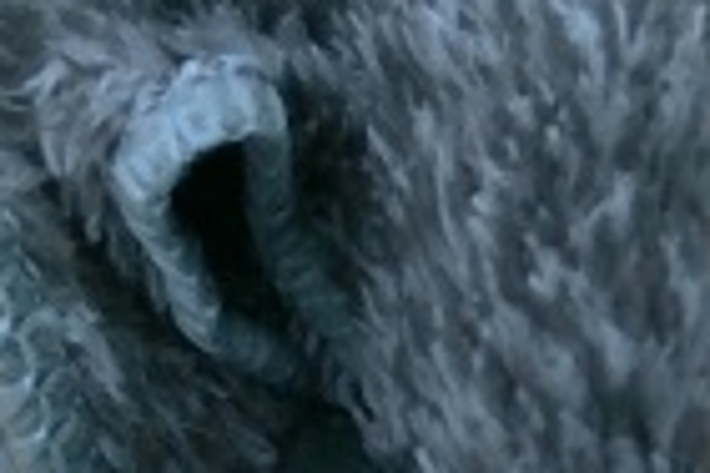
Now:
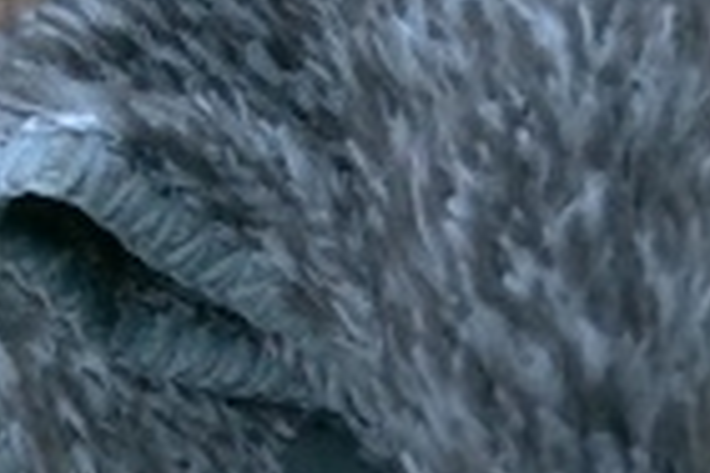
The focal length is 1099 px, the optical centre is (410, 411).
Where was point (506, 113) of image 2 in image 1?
moved
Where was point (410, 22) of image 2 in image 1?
moved
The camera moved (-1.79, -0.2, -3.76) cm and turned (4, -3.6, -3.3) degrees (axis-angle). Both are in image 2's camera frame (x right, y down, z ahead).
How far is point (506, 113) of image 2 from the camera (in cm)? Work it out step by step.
Same point in image 1: it moved, so can't triangulate
Depth ≈ 7.0 cm
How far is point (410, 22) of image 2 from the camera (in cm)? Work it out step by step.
Same point in image 1: it moved, so can't triangulate
Depth ≈ 7.3 cm
